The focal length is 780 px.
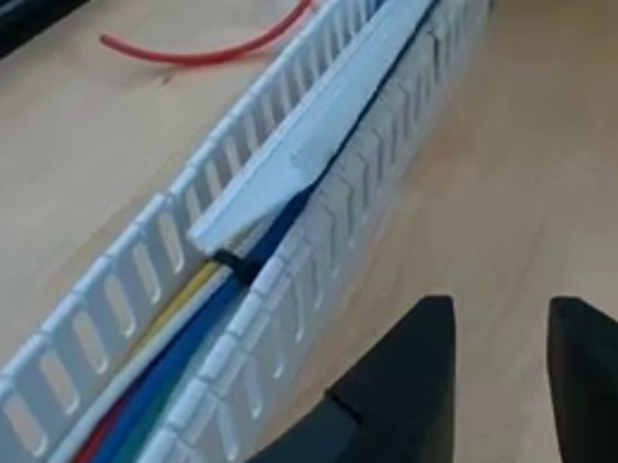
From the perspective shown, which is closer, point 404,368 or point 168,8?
point 404,368

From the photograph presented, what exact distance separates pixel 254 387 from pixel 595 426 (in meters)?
0.142

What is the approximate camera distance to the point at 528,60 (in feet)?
1.218

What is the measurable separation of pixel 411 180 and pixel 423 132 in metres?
0.028

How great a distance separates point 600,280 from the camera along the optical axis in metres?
0.264

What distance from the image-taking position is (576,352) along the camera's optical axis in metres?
0.086

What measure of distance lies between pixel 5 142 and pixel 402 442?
0.330 m

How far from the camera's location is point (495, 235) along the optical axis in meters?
0.286

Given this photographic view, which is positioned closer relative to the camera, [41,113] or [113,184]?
[113,184]

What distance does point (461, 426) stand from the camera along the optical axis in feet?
0.752

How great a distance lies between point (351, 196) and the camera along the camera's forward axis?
265 mm

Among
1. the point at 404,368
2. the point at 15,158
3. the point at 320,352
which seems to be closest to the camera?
the point at 404,368

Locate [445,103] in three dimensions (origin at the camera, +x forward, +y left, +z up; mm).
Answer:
(348, -63, 59)

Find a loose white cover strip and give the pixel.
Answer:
(351, 101)

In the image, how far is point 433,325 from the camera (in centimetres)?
9.4

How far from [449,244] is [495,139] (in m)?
0.068

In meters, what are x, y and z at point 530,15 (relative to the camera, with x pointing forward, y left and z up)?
(0.403, -0.121, 0.118)

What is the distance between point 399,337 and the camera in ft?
0.299
